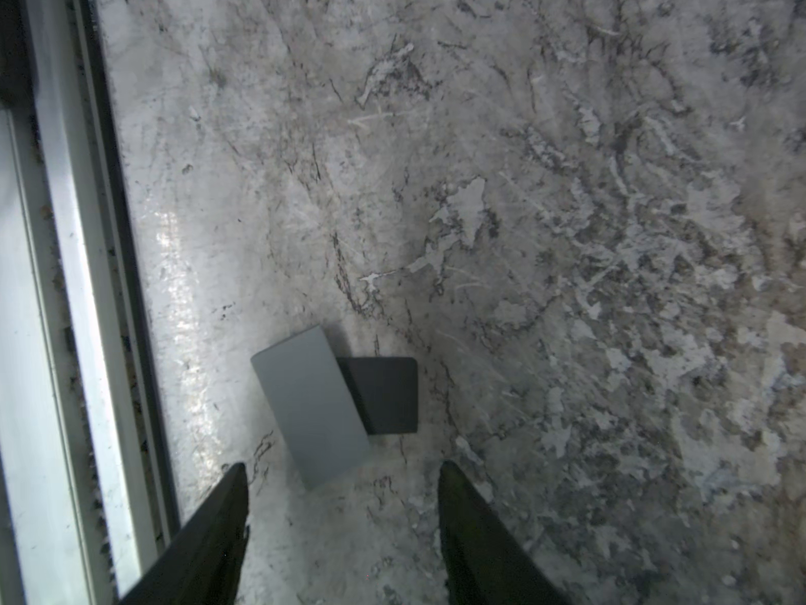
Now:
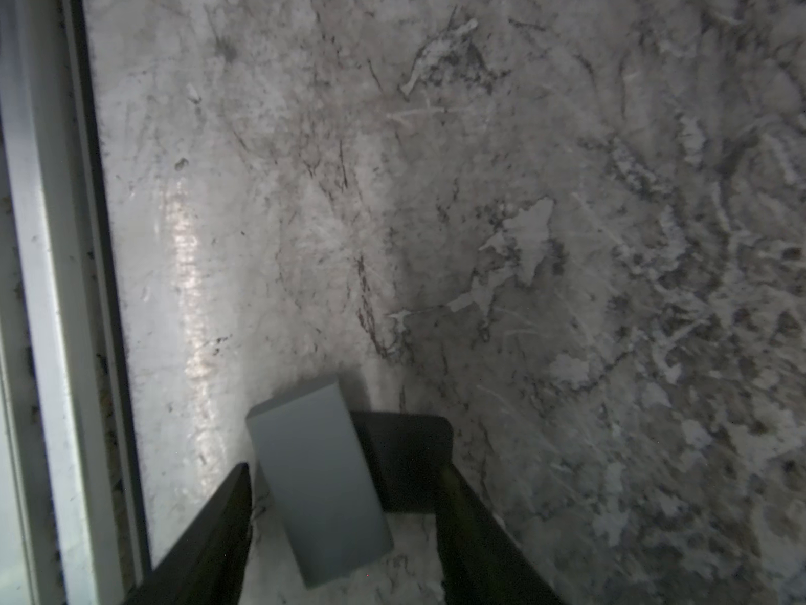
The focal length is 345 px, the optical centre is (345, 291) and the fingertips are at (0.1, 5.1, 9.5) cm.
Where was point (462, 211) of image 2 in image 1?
[413, 192]
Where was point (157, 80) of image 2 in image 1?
[165, 104]
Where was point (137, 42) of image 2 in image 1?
[147, 77]
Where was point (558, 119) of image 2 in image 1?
[483, 115]
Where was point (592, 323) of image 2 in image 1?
[525, 274]
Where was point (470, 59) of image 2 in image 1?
[410, 74]
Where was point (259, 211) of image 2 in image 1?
[251, 202]
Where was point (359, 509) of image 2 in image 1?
[345, 426]
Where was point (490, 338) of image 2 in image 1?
[444, 292]
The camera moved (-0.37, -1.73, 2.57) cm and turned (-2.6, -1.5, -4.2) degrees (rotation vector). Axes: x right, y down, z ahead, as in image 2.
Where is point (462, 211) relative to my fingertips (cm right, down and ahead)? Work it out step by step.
In image 1: (413, 192)
Lens distortion: small
With the camera's turn undone = (413, 192) rotated by (2.6, 1.5, 4.2) degrees = (431, 180)
Disparity in x = 431 − 462 = -31 px
Pixels from centre = 431 − 345 = 86 px
Depth = (focal length × move right − pixels from centre × move ahead) ÷ disparity = (345 × (-0.37) − 86 × 2.57) ÷ (-31) = (-127.65 − 221.02) ÷ (-31) = -348.67 ÷ (-31) = 11.2 cm
Right of the camera ≈ 3.8 cm
Down from the camera ≈ -2.4 cm
Offset = (right, down, depth) − fingertips = (3.8, -2.4, 11.2) − (0.1, 5.1, 9.5) = (3.7, -7.5, 1.7) cm
Would closing now pinch that exact spot? no
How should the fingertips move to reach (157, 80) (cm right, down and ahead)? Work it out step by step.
In image 1: (165, 104)
Lens distortion: small
With the camera's turn undone = (165, 104) rotated by (2.6, 1.5, 4.2) degrees = (187, 73)
Disparity in x = 187 − 157 = 30 px
Pixels from centre = 187 − 345 = -158 px
Depth = (focal length × move right − pixels from centre × move ahead) ÷ disparity = (345 × (-0.37) − (-158) × 2.57) ÷ 30 = (-127.65 − (-406.06)) ÷ 30 = 278.41 ÷ 30 = 9.3 cm
Right of the camera ≈ -5.1 cm
Down from the camera ≈ -5.3 cm
Offset = (right, down, depth) − fingertips = (-5.1, -5.3, 9.3) − (0.1, 5.1, 9.5) = (-5.2, -10.4, -0.2) cm
Would closing now pinch that exact spot? no
